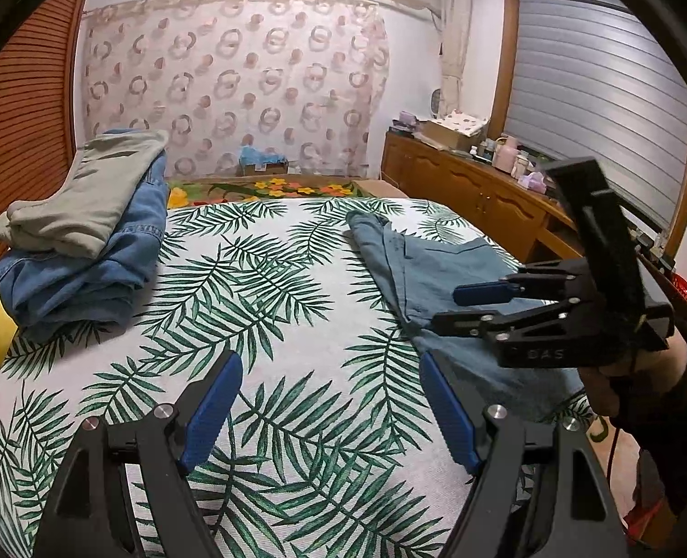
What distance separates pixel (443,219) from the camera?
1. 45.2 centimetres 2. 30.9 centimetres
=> 1
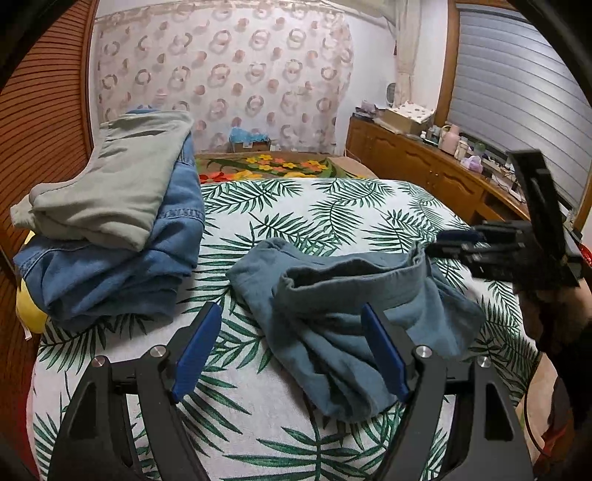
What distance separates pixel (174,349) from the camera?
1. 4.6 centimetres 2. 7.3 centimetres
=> 2
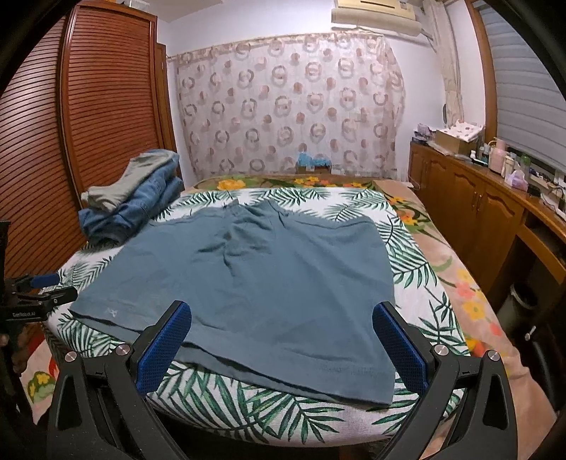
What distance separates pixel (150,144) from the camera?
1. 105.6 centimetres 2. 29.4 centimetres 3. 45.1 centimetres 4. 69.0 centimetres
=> 1
